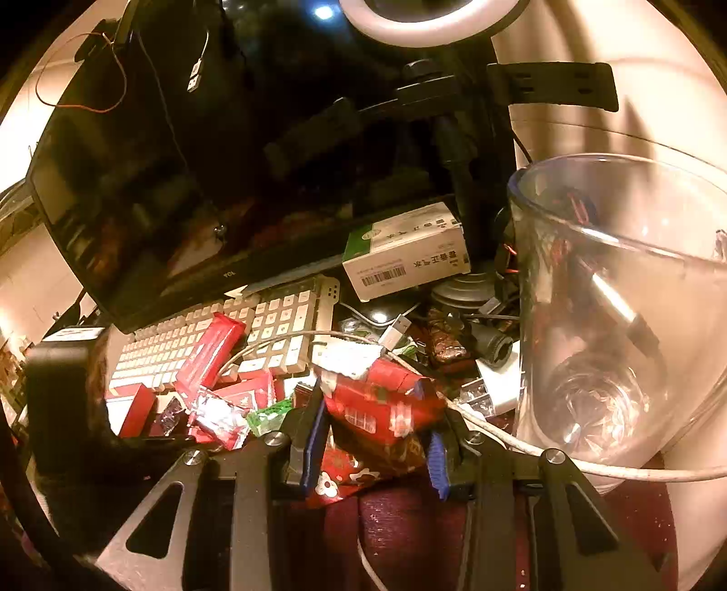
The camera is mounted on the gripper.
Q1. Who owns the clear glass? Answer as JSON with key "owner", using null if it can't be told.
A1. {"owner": null}

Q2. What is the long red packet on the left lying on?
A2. The long red packet is lying on the keyboard.

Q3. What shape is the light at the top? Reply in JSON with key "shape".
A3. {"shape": "ring"}

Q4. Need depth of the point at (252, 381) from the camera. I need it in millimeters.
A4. 234 mm

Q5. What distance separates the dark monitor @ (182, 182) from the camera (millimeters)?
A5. 236 mm

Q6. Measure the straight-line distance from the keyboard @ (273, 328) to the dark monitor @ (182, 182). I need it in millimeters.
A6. 201 mm

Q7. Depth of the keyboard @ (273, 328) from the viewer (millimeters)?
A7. 275 mm

